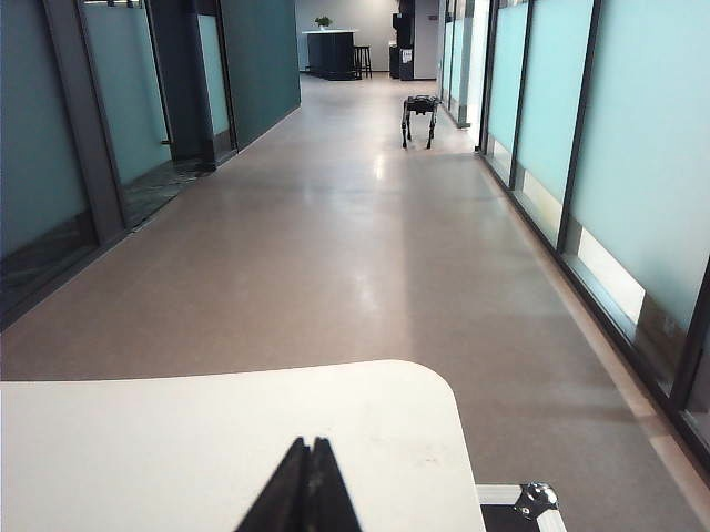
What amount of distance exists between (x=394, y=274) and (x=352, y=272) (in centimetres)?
17.5

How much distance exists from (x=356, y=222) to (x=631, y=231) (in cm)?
134.7

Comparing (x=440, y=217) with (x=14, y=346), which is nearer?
(x=14, y=346)

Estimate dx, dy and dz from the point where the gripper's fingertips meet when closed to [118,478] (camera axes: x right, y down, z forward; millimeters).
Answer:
(-146, 99, 227)

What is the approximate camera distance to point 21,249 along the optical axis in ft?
6.119

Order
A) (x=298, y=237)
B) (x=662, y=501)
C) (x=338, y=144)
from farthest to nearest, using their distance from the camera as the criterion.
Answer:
1. (x=338, y=144)
2. (x=298, y=237)
3. (x=662, y=501)

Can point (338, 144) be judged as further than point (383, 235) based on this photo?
Yes

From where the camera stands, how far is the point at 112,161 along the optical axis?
91.99 inches

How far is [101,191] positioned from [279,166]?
4.820 ft

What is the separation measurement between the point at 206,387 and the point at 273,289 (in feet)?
5.210

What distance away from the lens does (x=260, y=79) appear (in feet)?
13.916

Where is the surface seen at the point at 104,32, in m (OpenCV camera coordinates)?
(-1.168, -1.056, 2.305)

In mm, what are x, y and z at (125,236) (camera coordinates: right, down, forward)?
(-1158, -137, 2492)

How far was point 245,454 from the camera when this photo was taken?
338 millimetres

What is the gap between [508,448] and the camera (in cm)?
122.5

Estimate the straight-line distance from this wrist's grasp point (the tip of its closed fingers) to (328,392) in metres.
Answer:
0.303

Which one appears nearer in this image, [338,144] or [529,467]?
[529,467]

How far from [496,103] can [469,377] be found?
2.303 meters

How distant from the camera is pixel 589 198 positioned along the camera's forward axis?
1853 millimetres

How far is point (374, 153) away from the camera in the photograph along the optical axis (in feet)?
12.394

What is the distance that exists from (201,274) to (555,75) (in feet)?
5.659

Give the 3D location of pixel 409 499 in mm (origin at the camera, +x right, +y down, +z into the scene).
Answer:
(29, 139, 299)

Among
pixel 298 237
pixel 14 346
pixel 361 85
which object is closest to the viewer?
pixel 14 346

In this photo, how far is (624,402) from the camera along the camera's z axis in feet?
4.472

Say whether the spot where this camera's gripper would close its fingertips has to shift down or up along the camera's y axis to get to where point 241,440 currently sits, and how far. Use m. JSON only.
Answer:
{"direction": "down", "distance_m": 0.085}

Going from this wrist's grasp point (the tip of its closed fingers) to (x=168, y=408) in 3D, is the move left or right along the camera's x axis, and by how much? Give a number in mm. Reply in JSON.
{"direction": "left", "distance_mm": 137}

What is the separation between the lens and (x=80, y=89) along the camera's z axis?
2119 mm
